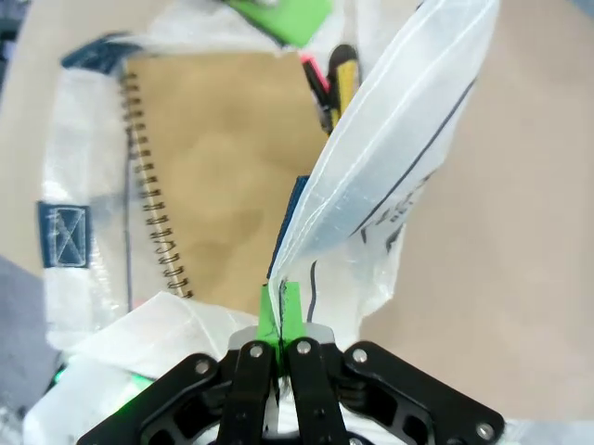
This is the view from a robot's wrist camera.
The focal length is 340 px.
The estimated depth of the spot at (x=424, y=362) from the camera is 15.0 inches.
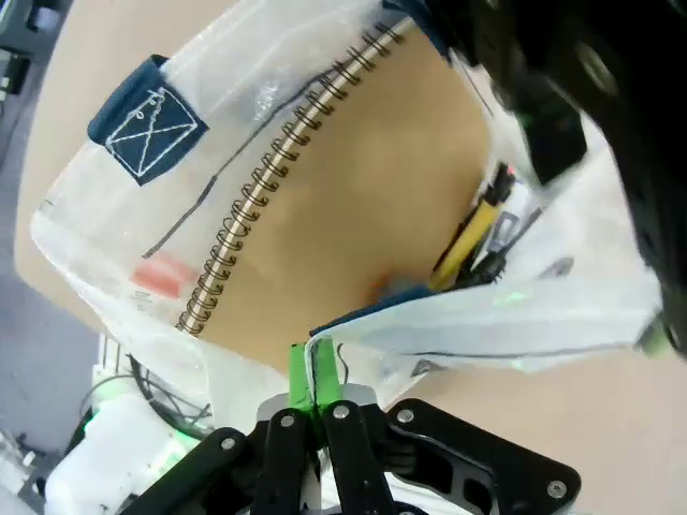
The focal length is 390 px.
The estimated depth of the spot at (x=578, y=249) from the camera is 12.2 inches.
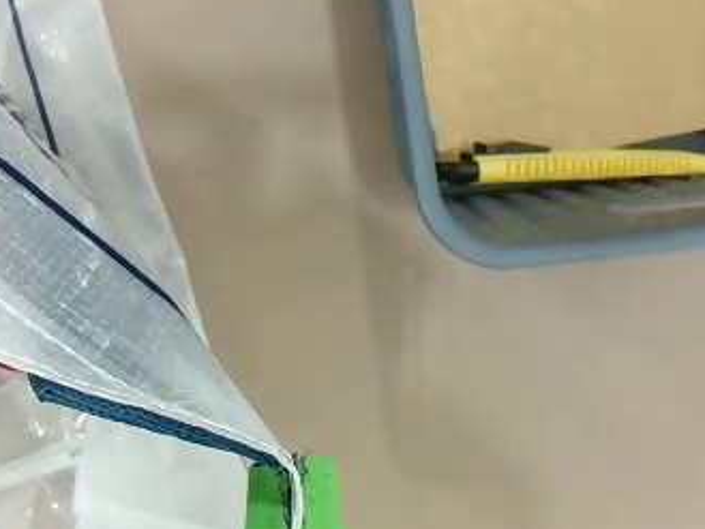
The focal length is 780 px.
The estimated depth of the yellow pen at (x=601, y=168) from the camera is 12.0 inches.
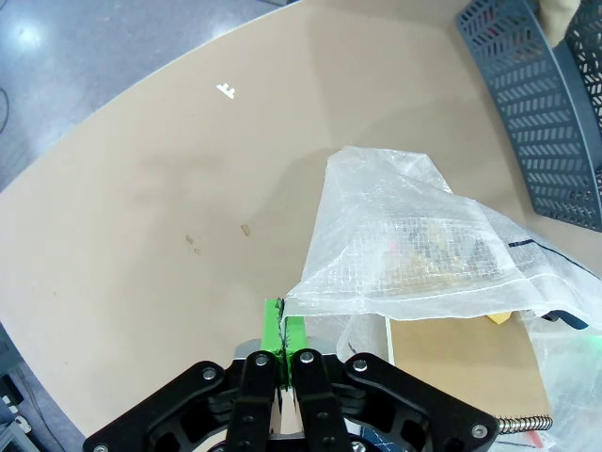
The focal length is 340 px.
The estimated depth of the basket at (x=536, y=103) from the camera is 10.1 inches.
